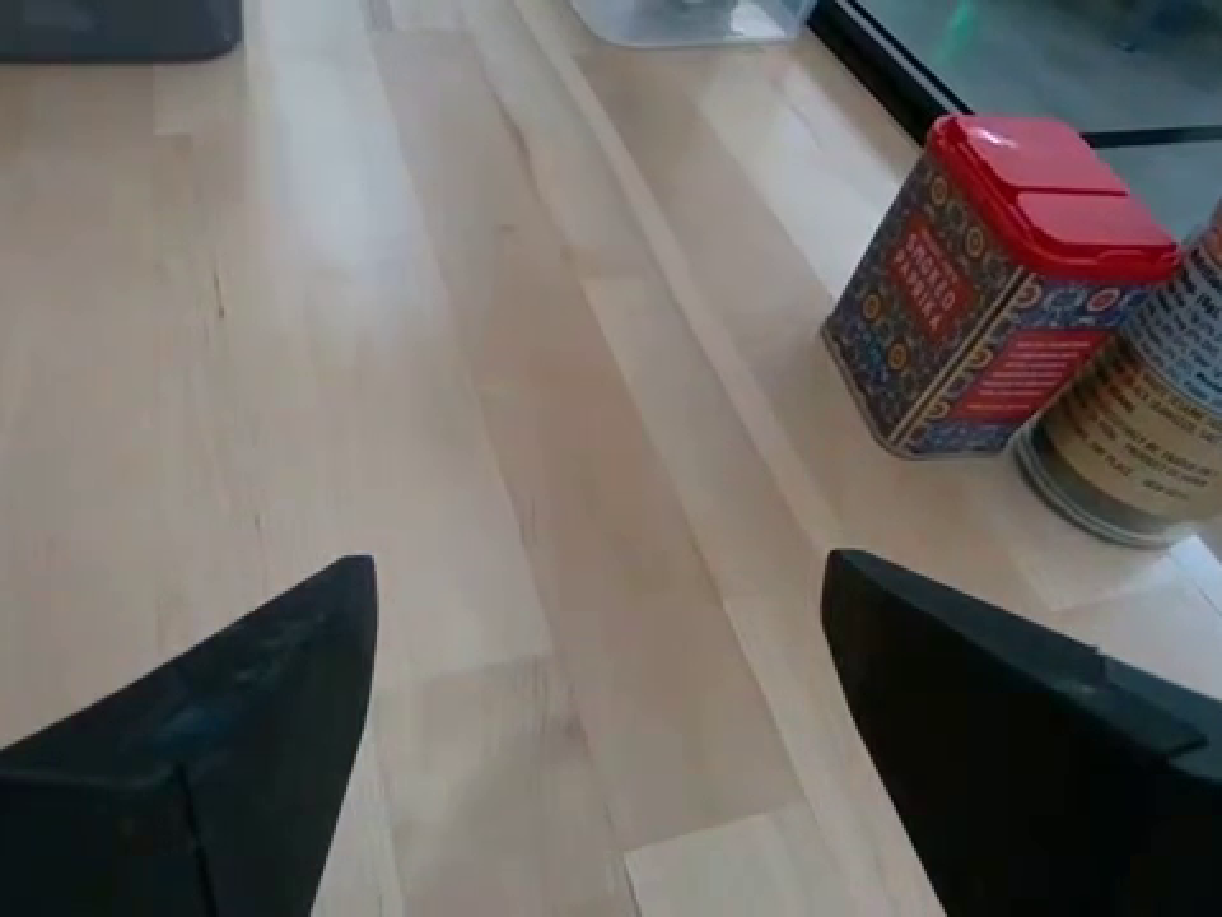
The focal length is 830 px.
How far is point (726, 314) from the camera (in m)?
0.29
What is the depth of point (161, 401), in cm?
24.0
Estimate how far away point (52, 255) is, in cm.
27.1
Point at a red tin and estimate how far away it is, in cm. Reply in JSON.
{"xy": [991, 281], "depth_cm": 21.5}
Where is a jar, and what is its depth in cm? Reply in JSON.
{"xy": [1210, 357], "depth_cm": 20.2}
